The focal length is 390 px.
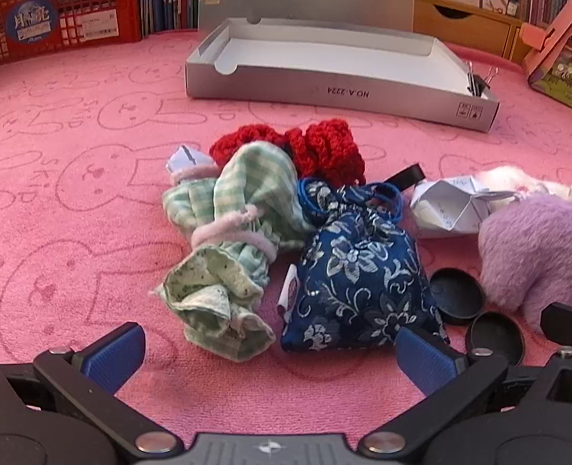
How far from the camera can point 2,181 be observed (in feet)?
0.778

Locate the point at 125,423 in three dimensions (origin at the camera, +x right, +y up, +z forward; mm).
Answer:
(-30, -36, 63)

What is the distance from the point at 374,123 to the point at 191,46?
0.986 feet

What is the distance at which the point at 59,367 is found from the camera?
0.263 feet

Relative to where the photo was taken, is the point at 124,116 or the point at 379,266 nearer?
the point at 379,266

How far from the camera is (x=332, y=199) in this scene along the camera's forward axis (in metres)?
0.189

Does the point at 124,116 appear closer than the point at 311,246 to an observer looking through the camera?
No

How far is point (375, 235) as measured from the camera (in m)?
0.174

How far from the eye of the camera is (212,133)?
0.948ft

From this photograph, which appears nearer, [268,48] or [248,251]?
[248,251]

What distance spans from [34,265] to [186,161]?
10.6cm

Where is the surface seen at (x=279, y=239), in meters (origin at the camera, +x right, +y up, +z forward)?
(-0.003, -0.003, 0.178)

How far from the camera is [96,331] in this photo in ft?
0.524

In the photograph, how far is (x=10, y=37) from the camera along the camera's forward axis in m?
0.453

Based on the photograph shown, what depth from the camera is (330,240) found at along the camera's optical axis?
16.6 centimetres

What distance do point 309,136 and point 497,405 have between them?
0.160 m

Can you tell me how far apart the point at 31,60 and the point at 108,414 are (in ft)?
2.039
